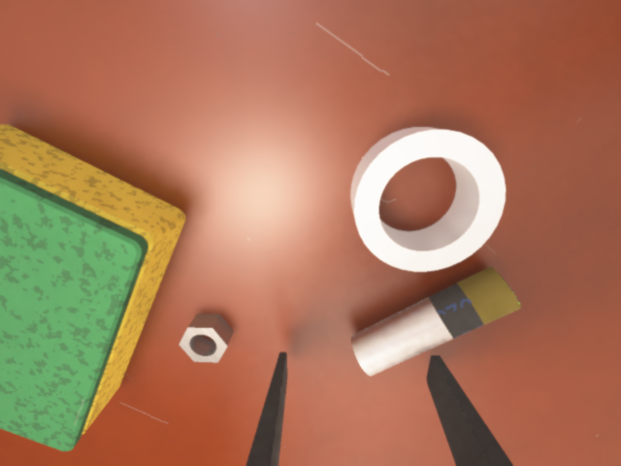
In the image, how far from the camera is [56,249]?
0.094 meters

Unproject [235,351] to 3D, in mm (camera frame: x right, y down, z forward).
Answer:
(-37, 59, 150)

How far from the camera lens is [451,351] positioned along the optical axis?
0.143 meters

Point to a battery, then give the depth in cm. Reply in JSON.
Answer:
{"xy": [434, 320], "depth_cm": 11.8}

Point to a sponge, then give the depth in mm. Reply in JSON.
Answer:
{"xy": [71, 285], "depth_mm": 99}

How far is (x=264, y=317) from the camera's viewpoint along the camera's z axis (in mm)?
142

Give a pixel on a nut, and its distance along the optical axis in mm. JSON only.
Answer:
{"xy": [205, 346], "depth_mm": 144}

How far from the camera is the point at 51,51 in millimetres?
105

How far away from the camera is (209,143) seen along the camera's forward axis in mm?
114

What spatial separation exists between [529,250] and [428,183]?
0.051 meters

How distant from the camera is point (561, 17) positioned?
9.4 centimetres

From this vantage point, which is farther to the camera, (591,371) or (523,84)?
(591,371)

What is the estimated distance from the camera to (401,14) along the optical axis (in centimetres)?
9.6

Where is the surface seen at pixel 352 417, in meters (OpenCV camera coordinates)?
(0.023, 0.099, 0.163)

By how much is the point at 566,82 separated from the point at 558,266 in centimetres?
7.0

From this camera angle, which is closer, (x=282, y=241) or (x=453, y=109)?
(x=453, y=109)

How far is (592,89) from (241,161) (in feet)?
0.400

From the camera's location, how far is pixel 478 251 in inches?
4.88

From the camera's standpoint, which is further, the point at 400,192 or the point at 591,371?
the point at 591,371

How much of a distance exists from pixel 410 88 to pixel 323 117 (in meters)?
0.031
